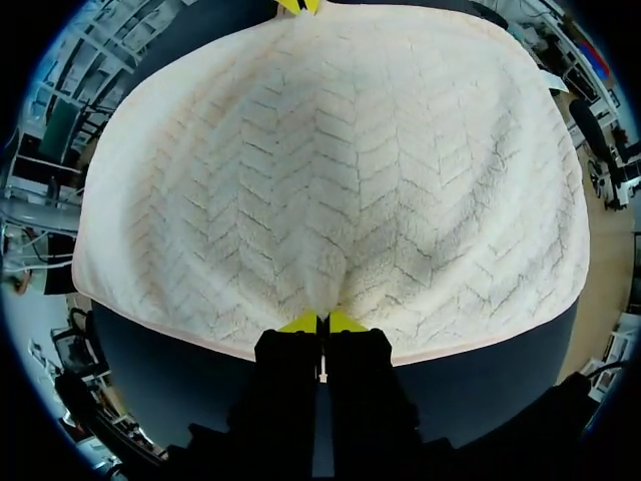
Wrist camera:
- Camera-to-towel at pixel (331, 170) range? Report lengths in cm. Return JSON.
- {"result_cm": 12}
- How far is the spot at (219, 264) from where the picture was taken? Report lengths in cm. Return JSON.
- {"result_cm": 13}
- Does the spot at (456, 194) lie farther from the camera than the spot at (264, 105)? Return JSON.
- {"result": false}
